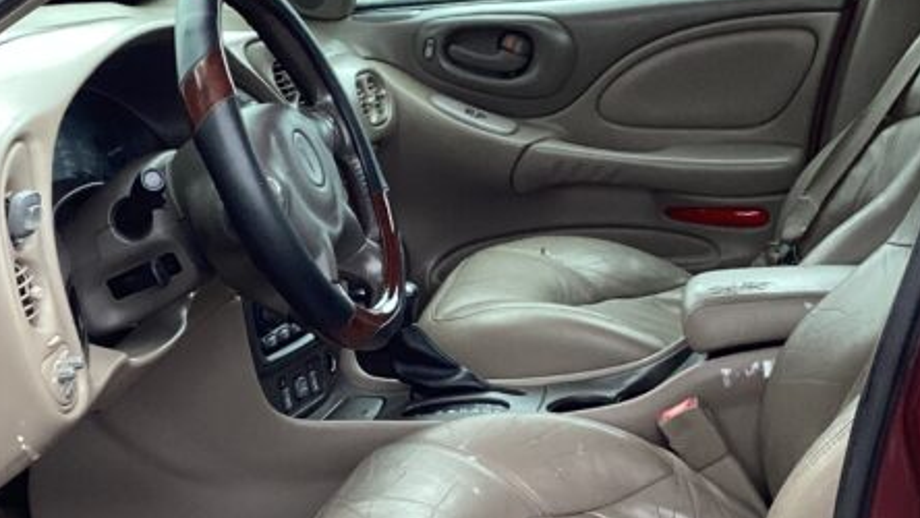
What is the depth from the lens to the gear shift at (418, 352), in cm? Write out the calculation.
Edges: (407, 286), (495, 405)
True size parallel to the image plane ≈ 17.6 cm
Apparent size = √((495 − 407)² + (405 − 286)²) = 148 px
Focal length ≈ 1900 px
Distance from the camera = focal length × true size ÷ apparent size = 1900 × 17.6 ÷ 148 = 225.9 cm
